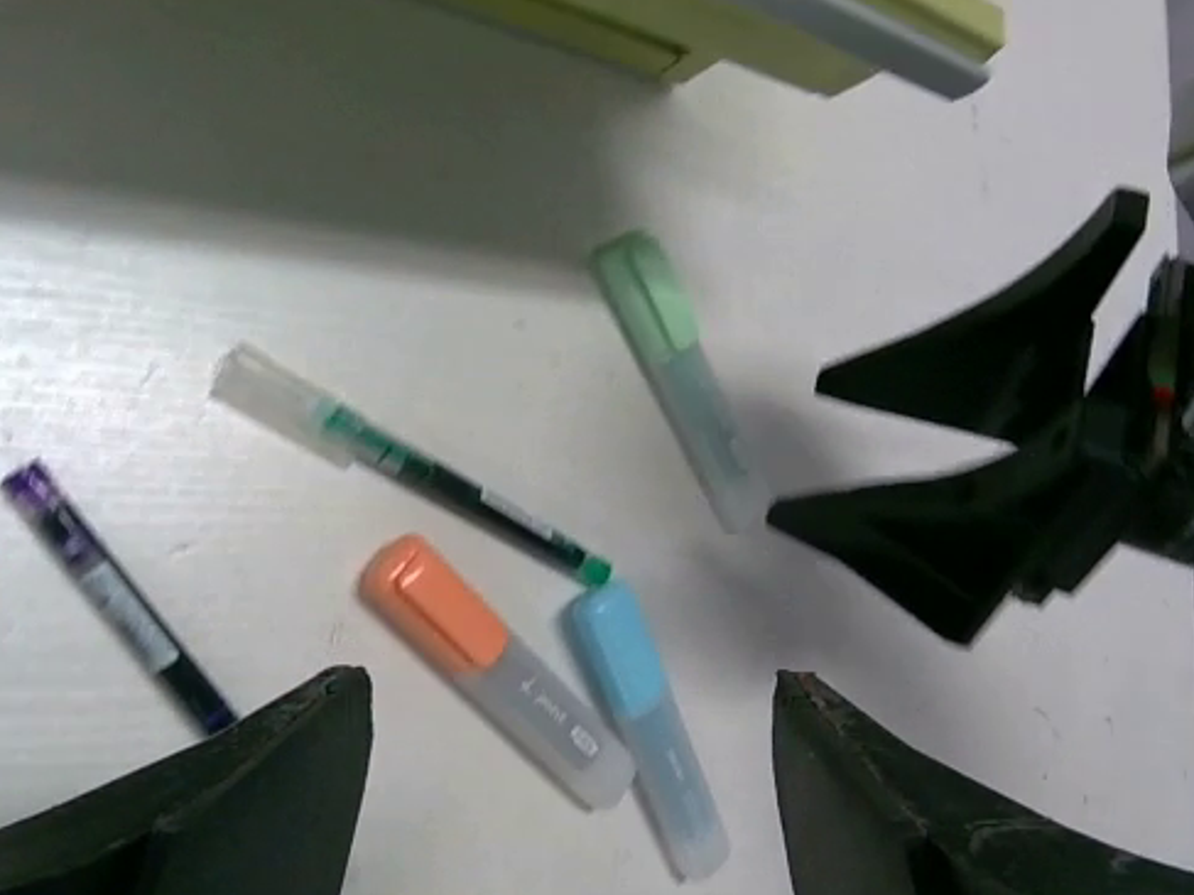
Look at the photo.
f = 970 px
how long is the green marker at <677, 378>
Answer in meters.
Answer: Roughly 0.125 m.
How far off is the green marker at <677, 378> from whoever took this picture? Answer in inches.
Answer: It's roughly 14.1 in from the lens.
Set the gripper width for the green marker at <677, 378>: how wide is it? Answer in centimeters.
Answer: roughly 2.4 cm
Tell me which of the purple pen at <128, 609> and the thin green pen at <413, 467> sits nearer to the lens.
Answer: The purple pen is closest.
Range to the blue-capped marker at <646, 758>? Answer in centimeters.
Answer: Its depth is about 34.2 cm.
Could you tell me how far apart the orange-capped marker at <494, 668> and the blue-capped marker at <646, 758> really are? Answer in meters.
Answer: The distance is about 0.075 m.
